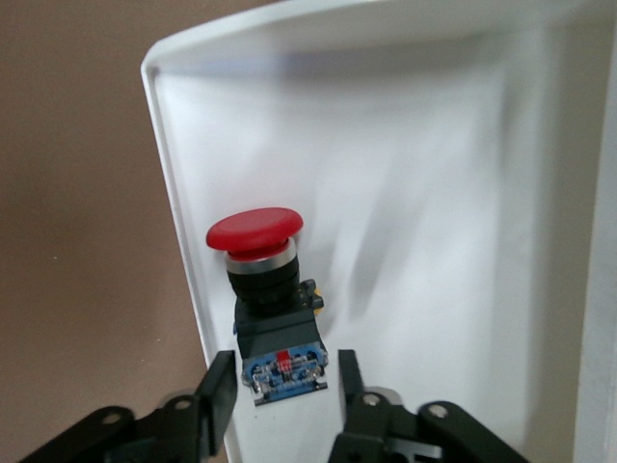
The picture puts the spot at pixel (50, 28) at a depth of 10.3 in.
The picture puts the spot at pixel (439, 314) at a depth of 7.6 in.
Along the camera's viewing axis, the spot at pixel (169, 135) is 5.9 in out.
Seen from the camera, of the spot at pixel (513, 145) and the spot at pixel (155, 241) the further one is the spot at pixel (155, 241).
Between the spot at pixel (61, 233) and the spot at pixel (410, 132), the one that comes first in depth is the spot at pixel (410, 132).
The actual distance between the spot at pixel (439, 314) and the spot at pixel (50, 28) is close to 12.6 in.
